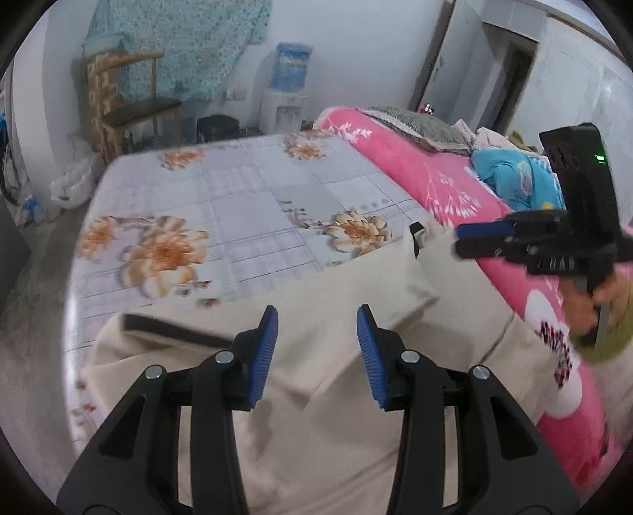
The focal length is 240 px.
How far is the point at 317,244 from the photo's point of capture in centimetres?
32.7

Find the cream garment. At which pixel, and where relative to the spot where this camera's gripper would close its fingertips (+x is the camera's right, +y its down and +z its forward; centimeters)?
[336,396], offset (1.7, 9.2, 5.6)

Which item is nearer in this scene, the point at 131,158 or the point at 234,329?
the point at 234,329

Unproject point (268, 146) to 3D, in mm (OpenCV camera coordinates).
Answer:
(-115, -246, 520)

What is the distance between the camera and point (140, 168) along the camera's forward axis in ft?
1.228

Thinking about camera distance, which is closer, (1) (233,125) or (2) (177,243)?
(2) (177,243)

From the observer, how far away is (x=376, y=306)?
0.764ft

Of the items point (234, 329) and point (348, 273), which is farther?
point (348, 273)

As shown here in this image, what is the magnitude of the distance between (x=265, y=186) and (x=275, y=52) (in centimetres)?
166.0

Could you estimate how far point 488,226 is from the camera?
18.6 centimetres

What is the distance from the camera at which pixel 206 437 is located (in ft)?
0.139

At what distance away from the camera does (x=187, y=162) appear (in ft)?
1.362

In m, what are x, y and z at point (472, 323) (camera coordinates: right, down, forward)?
(0.193, 0.087, 0.248)

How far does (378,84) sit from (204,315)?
94.57 inches

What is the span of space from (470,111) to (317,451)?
3895mm

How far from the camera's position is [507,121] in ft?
8.612

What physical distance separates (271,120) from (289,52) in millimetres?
549

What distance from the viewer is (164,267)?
248mm
